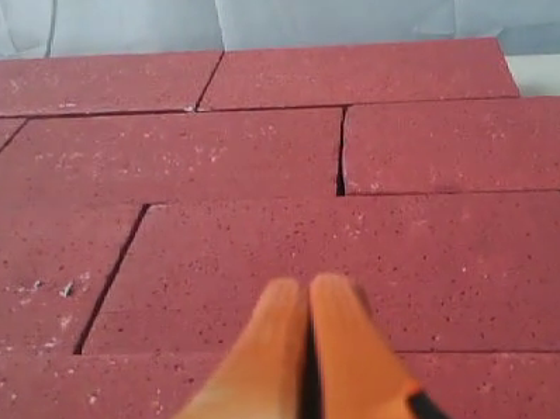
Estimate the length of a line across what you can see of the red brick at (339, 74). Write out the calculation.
Real span ≈ 23.1 cm
Opposite edges: (211, 81), (507, 67)
Span in pixels = √((507 − 211)² + (81 − 67)²) = 296 px
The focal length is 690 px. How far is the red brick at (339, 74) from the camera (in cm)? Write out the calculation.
Distance = focal length × real span ÷ span in pixels = 690 × 23.1 ÷ 296 = 53.8 cm
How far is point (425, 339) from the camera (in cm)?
29.8
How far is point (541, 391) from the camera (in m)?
0.26
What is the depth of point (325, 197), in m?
0.40
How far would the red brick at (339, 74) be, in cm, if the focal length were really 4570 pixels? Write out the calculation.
Distance = focal length × real span ÷ span in pixels = 4570 × 23.1 ÷ 296 = 356.6 cm
